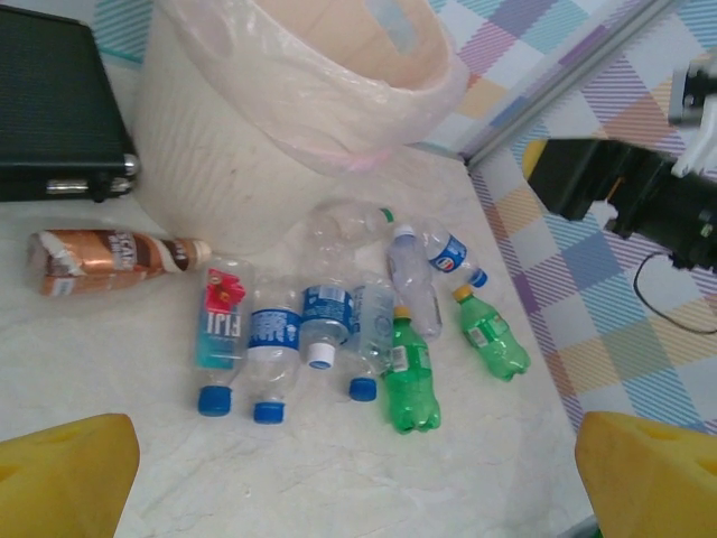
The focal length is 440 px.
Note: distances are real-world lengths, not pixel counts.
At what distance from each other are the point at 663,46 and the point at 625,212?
64.6 cm

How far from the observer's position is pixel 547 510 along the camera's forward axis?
0.635m

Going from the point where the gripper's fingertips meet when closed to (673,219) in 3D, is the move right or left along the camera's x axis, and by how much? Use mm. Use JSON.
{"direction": "right", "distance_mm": 228}

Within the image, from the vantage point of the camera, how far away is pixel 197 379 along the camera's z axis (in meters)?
0.447

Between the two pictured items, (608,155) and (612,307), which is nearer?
(608,155)

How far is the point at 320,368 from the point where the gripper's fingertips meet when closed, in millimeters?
423

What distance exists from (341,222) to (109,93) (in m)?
0.302

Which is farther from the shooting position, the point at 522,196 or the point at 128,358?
the point at 522,196

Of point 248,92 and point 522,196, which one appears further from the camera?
point 522,196

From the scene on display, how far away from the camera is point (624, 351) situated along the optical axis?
2.543 feet

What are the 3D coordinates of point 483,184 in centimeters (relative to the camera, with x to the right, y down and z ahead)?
(30.5, -20.0, 102.2)

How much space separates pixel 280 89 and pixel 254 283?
0.271 metres

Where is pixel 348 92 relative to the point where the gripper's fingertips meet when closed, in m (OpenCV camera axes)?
(-0.003, -0.161, 0.218)

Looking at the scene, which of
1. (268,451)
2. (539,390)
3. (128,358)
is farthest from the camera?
(539,390)

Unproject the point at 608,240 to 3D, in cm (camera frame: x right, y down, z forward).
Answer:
(47.4, -5.5, 80.5)

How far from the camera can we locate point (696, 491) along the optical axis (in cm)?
6.3

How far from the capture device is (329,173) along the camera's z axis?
403 mm

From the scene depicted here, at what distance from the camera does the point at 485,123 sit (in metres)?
0.952

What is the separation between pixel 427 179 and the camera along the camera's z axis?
864mm

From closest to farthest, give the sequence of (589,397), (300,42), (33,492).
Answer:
1. (33,492)
2. (300,42)
3. (589,397)

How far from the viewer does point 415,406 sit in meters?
0.525

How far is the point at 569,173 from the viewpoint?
319 mm

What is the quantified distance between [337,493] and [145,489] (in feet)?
0.645

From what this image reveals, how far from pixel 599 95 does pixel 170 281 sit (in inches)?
32.56

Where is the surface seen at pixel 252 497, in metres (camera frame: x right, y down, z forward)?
(-0.097, 0.220, 0.424)

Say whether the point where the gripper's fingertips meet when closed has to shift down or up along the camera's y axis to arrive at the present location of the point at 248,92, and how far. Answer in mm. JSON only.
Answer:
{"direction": "up", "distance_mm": 165}

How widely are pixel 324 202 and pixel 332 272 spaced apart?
154mm
